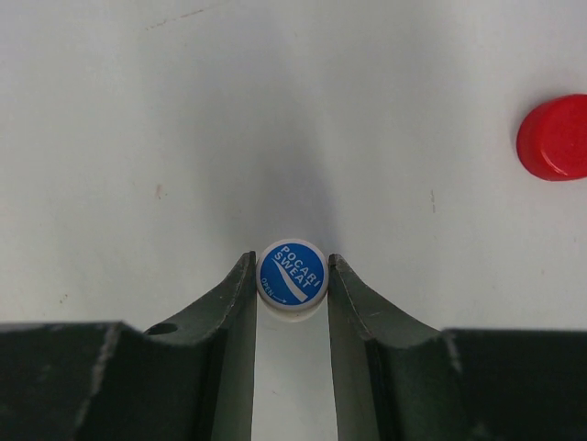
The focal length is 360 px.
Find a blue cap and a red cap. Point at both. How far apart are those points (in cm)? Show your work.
Blue cap: at (292, 271), depth ≈ 13.1 cm
Red cap: at (553, 136), depth ≈ 13.1 cm
Offset in the image plane ≈ 10.8 cm
Depth offset = 13.1 - 13.1 = 0.0 cm
Distance = √(offset in the image plane² + depth offset²) = √(10.8² + 0.0²) = 10.8 cm
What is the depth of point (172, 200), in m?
0.159
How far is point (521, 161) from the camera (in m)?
0.142
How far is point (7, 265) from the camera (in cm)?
17.2
